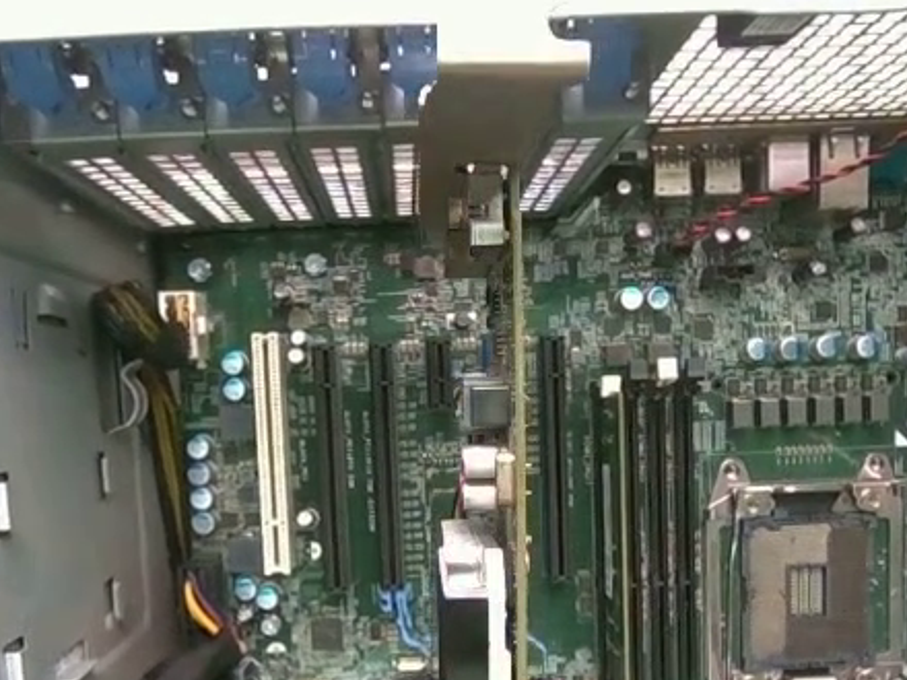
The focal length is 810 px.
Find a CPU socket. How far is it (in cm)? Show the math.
Pixel: (804, 582)
Edges: (706, 592), (905, 586)
Apparent size = √((905 − 706)² + (592 − 586)²) = 199 px
Physical size ≈ 7.9 cm
Distance = focal length × physical size ÷ apparent size = 810 × 7.9 ÷ 199 = 32.2 cm
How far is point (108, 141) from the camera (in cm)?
18.9
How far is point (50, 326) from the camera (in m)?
0.21
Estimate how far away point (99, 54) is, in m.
0.17
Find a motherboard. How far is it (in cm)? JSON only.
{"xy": [747, 376], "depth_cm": 30.4}
